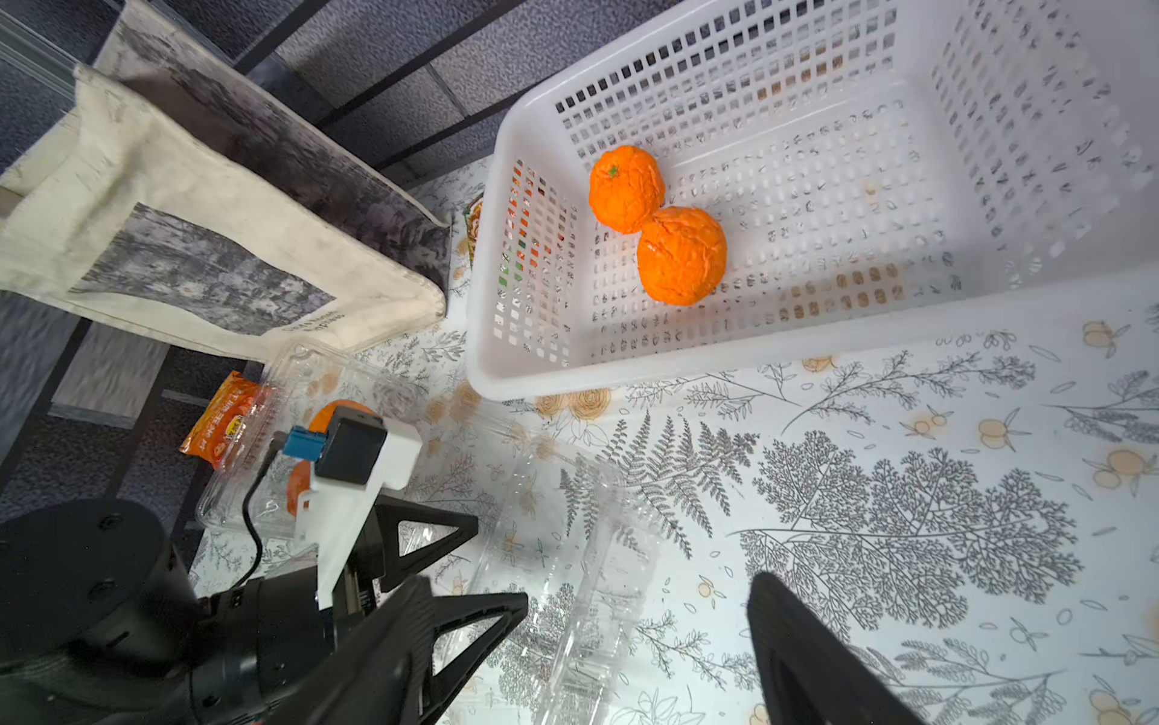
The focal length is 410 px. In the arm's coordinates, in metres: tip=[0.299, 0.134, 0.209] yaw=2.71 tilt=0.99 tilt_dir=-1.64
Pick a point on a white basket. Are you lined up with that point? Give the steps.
White basket: at (907, 149)
Spot straight below the gripper: (737, 579)
Offset right in the image ~ 0.156 m
Offset up in the image ~ 0.259 m
Image right, in the arm's axes = (cos(yaw), sin(yaw)) = (cos(2.71), sin(2.71)) = (-0.908, 0.418)
Image up, in the arm's axes = (-sin(yaw), cos(yaw)) = (-0.418, -0.908)
Move = offset right * image right + offset up * image up = 0.156 * (-0.908, 0.418) + 0.259 * (-0.418, -0.908) = (-0.250, -0.170) m
Goal = tip + move = (0.299, 0.134) + (-0.250, -0.170) = (0.049, -0.036) m
Distance to move = sqrt((-0.250)**2 + (-0.170)**2) = 0.302 m
Lined up (within 0.02 m)? 0.302 >= 0.02, so no
